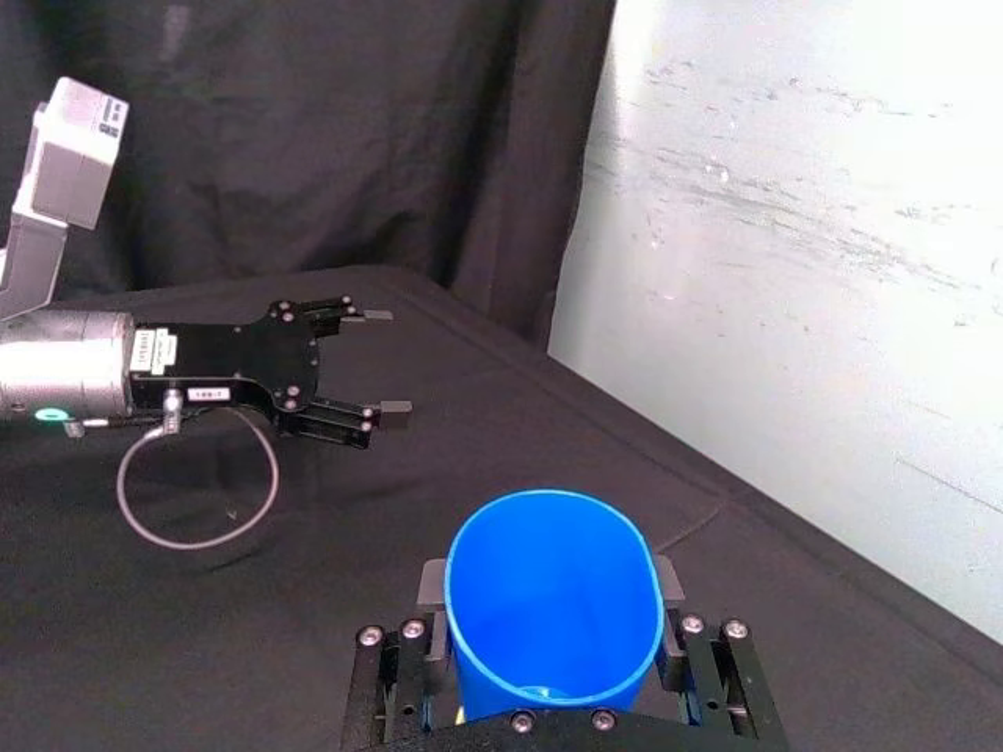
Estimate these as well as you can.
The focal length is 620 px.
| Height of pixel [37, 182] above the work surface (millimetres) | 230 |
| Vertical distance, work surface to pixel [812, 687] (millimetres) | 0 |
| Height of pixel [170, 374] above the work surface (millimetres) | 123 |
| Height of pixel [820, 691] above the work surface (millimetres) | 0 |
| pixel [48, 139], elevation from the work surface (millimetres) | 247 |
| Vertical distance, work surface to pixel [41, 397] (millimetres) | 118 |
